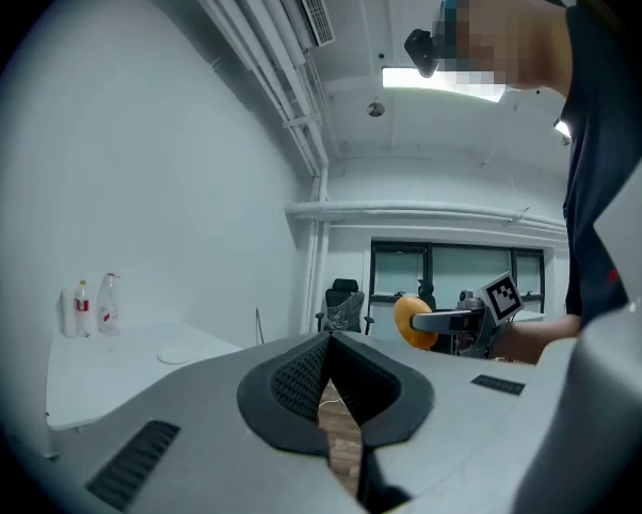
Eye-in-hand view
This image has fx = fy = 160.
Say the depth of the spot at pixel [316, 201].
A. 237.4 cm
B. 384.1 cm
A. 237.4 cm
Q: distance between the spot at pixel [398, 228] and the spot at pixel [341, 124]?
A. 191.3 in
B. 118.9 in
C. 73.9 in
C. 73.9 in
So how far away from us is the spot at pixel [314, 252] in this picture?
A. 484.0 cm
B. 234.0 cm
B. 234.0 cm
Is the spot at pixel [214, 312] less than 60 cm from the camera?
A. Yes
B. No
B. No
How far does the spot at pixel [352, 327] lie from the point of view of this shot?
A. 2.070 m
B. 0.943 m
A. 2.070 m
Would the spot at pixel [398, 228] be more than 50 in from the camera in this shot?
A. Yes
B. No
A. Yes
